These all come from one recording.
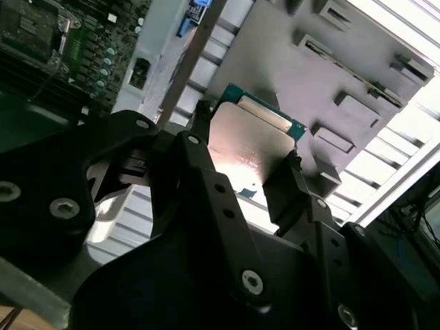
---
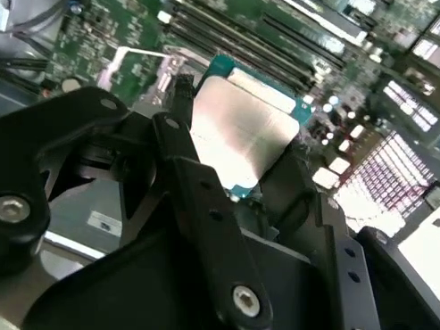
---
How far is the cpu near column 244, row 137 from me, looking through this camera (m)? approx. 0.144 metres
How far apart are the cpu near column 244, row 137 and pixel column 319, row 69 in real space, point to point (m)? approx. 0.217 metres
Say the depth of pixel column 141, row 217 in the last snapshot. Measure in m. approx. 0.094 metres
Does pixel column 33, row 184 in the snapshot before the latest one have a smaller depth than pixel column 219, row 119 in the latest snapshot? yes
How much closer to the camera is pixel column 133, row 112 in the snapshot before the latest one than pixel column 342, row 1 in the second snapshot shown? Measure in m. 0.185 metres
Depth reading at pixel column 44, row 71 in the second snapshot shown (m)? approx. 0.349 metres
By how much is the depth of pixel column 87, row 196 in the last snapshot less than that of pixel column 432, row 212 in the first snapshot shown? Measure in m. 0.988 metres
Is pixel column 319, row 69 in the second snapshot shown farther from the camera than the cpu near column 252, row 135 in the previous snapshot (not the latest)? yes
